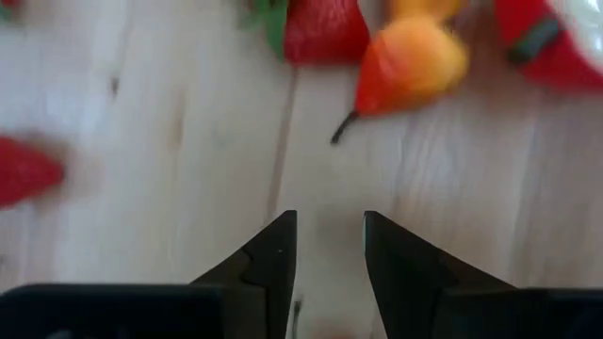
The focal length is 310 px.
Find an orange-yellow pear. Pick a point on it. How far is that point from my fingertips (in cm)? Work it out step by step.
Where the fingertips would meet: at (332, 223), depth ≈ 10.9 cm
Orange-yellow pear: at (409, 61), depth ≈ 8.9 cm
Forward = object depth − fingertip depth = 8.9 − 10.9 = -2.0 cm
Right of the fingertips ≈ 2.1 cm
Down from the fingertips ≈ -5.0 cm
Straight-line distance = √(forward² + right² + down²) = √((-2.0)² + 2.1² + (-5.0)²) = 5.8 cm
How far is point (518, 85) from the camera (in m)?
0.109
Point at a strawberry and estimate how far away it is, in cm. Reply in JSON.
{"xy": [320, 27], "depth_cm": 9.3}
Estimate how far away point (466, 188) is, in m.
0.111
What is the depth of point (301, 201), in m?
0.119
